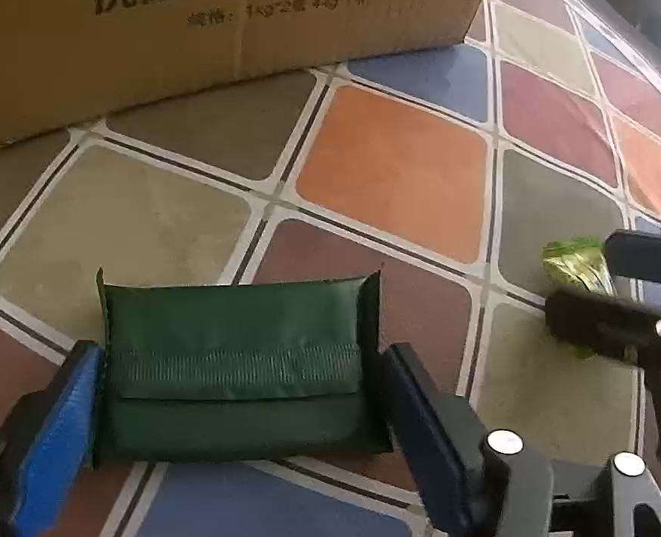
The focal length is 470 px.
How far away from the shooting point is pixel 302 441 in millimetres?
108

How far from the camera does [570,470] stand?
0.078 meters

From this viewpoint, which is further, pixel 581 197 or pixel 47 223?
pixel 581 197

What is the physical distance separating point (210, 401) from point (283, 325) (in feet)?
0.088

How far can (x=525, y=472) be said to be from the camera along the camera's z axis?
0.073 metres

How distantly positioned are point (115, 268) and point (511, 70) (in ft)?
0.702

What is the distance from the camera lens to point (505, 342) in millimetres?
142

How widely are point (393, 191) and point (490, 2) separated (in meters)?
0.196

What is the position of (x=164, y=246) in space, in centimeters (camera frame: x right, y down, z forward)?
(-5.0, -0.6, 13.4)

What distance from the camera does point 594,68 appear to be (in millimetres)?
249

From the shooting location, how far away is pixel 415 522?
11.1 centimetres

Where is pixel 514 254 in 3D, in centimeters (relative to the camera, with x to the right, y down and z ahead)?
(6.7, -0.4, 15.9)

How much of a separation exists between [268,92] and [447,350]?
117mm

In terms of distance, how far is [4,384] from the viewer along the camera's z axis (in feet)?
0.338

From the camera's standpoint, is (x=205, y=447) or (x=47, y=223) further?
(x=47, y=223)

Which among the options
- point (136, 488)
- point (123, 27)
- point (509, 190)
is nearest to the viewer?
point (136, 488)

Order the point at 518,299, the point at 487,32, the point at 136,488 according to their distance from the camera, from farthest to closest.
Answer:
1. the point at 487,32
2. the point at 518,299
3. the point at 136,488

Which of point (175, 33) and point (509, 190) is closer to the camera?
point (175, 33)

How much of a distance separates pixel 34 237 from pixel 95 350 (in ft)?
0.178

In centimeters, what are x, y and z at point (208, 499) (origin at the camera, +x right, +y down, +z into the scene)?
(-2.8, 5.8, 10.4)

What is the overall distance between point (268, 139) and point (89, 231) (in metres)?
0.071

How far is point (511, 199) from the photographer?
0.172 m

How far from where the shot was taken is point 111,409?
100mm
